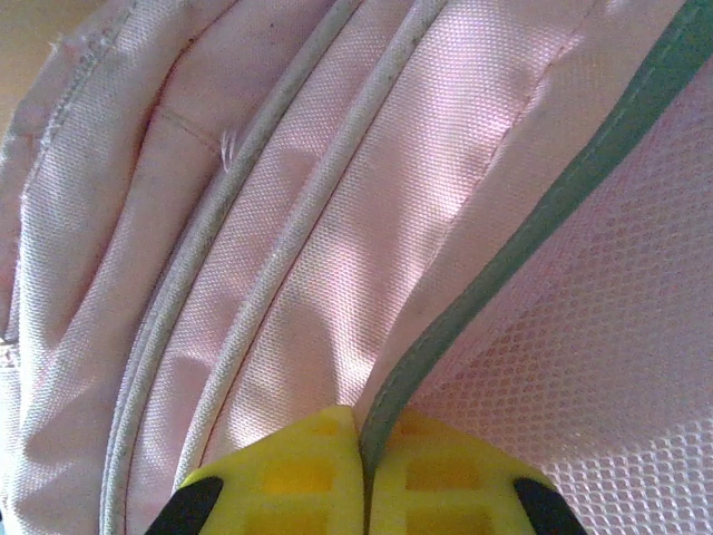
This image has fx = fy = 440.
Tell me the distance from the camera to the point at (560, 449). Measure in cm. A rough figure will do. Leave out the unit. 9
From where this photo was taken, how far away is the point at (324, 388)? Measure in cm. A rough figure will do. Leave out the unit. 11
Tell me how far into the scene the point at (633, 292) sits, measured from the camera. Measure in cm. A rough figure will do. Leave out the unit. 8
Is the point at (531, 336) out past 15 cm from the camera? Nope.
